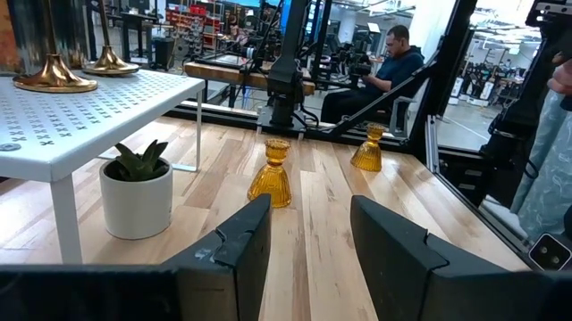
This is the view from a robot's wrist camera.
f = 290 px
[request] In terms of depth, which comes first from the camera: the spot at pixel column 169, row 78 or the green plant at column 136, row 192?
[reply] green plant at column 136, row 192
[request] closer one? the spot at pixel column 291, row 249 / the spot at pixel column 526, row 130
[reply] spot at pixel column 291, row 249
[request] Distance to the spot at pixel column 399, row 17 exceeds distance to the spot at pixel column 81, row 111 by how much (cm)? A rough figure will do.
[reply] 317
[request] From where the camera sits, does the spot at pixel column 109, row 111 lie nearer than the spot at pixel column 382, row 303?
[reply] No
